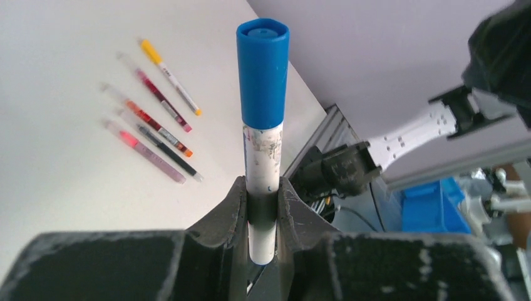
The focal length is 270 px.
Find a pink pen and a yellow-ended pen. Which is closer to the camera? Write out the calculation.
Pink pen: pixel (120, 133), depth ≈ 34.8 cm
Yellow-ended pen: pixel (151, 53), depth ≈ 41.9 cm
Depths: 34.8 < 41.9
Closer: pink pen
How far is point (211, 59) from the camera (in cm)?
51.1
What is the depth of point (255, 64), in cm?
7.6
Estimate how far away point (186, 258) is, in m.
0.04
